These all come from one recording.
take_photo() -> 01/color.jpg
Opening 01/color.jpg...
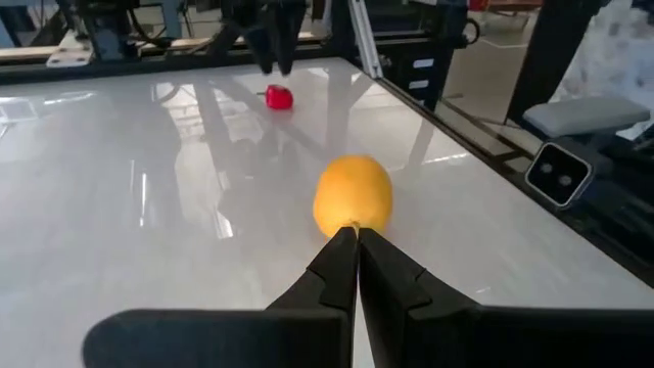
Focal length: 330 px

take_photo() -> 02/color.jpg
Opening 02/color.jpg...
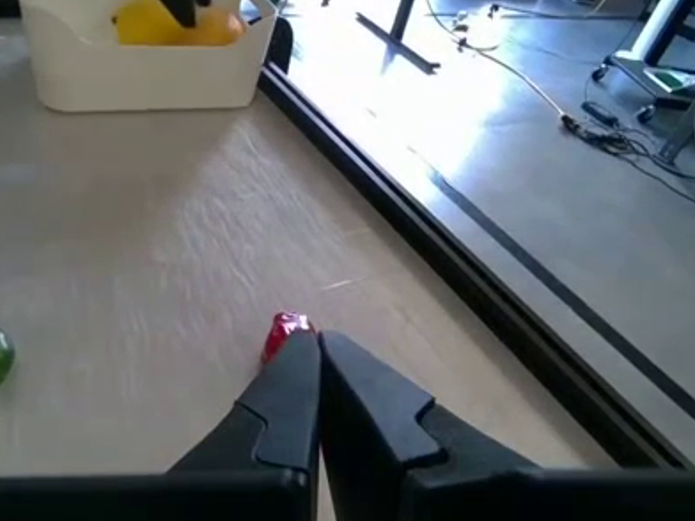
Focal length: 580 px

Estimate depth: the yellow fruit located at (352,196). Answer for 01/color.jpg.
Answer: 0.211 m.
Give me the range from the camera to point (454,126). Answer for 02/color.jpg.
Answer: 2.661 m.
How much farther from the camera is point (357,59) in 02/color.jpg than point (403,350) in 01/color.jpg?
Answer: 2.957 m.
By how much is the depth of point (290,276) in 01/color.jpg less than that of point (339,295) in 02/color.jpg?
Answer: 0.135 m.
